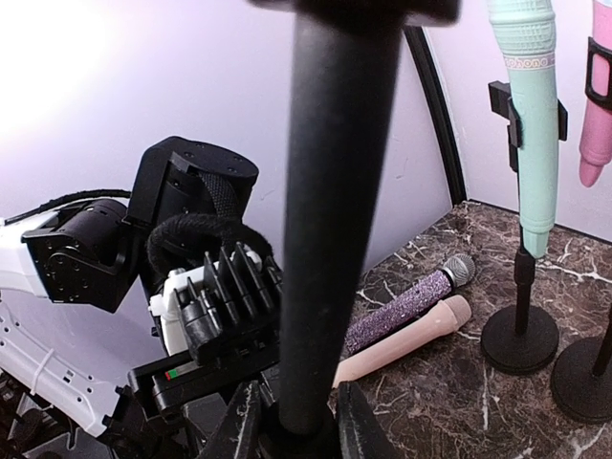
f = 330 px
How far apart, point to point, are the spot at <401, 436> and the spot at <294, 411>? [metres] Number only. 0.344
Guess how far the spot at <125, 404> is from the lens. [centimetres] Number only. 31.4
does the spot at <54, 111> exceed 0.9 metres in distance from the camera No.
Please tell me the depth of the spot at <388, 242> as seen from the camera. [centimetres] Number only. 68.5
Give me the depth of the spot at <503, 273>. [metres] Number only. 0.455
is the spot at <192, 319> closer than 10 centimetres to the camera Yes.
